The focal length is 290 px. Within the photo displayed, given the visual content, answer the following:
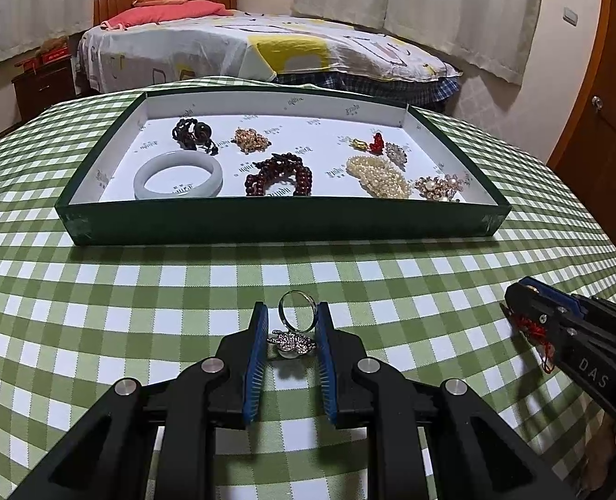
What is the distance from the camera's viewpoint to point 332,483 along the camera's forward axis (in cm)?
8.8

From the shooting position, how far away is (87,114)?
0.27 metres

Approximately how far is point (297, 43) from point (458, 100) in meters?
1.35

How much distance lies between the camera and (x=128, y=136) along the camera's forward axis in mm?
219

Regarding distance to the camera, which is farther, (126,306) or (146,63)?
(146,63)

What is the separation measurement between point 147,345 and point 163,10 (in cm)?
218.4

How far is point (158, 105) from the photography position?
0.26 m

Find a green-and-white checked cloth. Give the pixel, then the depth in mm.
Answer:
(106,293), 127 mm

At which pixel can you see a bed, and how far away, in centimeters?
(269, 48), 44.7 centimeters

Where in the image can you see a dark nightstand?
(44, 85)

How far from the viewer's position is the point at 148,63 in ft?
2.11

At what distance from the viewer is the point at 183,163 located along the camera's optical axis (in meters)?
0.21

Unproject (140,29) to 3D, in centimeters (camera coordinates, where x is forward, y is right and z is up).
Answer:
(70.1, -62.4, 83.8)

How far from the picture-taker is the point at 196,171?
0.21 metres

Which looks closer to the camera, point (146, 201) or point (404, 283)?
point (146, 201)

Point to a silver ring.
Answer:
[296,307]

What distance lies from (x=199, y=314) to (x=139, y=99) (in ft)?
0.83

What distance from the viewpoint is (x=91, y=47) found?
100.6cm

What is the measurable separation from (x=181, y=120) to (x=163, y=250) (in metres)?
0.15

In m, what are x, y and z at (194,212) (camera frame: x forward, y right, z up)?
(0.142, -0.060, 0.020)

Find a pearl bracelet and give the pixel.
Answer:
(379,176)

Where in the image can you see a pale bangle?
[178,173]
